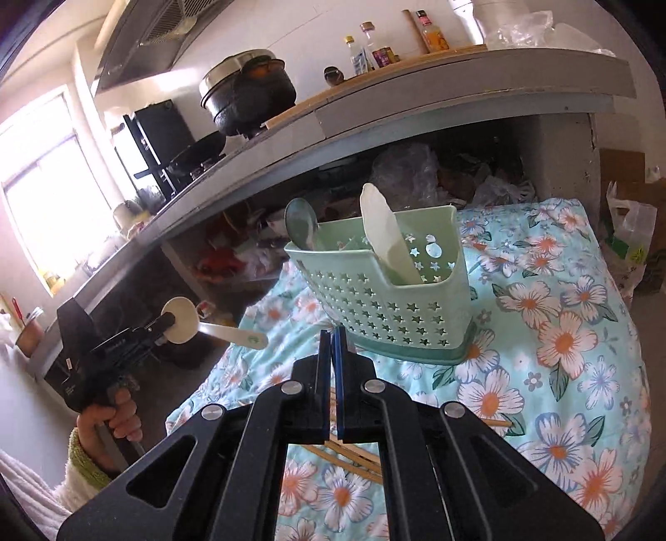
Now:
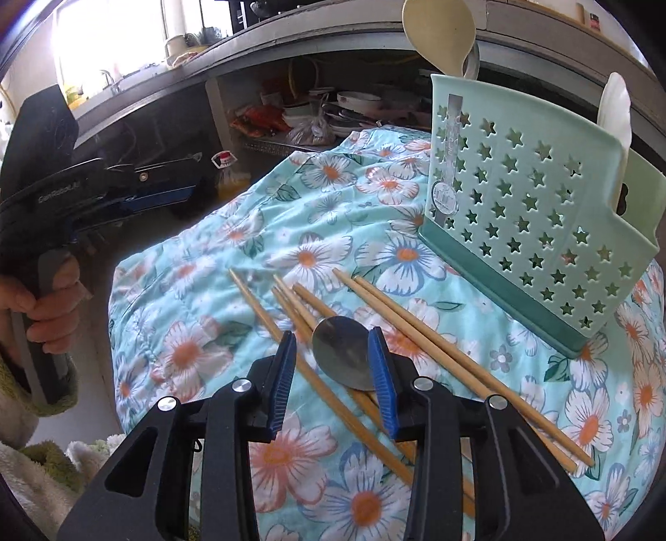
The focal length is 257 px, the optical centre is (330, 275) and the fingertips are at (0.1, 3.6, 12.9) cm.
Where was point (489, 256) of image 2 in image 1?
[367, 335]
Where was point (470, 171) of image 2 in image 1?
[329, 296]
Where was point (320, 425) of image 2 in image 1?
[306, 461]
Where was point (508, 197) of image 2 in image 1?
[350, 303]
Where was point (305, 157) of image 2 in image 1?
[255, 310]
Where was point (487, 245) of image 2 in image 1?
[362, 329]
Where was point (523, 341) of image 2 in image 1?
[411, 372]
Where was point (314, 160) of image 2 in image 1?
[261, 310]
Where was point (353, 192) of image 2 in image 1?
[290, 324]
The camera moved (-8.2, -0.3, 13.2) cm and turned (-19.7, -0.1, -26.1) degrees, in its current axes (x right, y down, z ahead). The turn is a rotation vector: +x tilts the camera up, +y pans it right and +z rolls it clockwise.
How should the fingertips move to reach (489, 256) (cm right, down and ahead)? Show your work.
In image 1: (367, 335)
Lens distortion: too large to triangulate
Depth by eye ≈ 15.5 cm
Right of the camera ≈ 11.2 cm
Down from the camera ≈ -1.3 cm
Offset = (right, down, depth) - fingertips = (11.2, -1.3, 15.5) - (0.1, 3.6, 12.9) = (11.1, -4.9, 2.6) cm
Is that point where the fingertips would close? no
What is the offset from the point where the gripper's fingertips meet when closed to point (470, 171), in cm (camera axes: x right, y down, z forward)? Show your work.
In image 1: (329, 296)
Lens distortion: too large to triangulate
Depth by eye ≈ 13.9 cm
Right of the camera ≈ 9.2 cm
Down from the camera ≈ -6.8 cm
Offset = (right, down, depth) - fingertips = (9.2, -6.8, 13.9) - (0.1, 3.6, 12.9) = (9.1, -10.4, 1.0) cm
Is that point where the fingertips would close? no
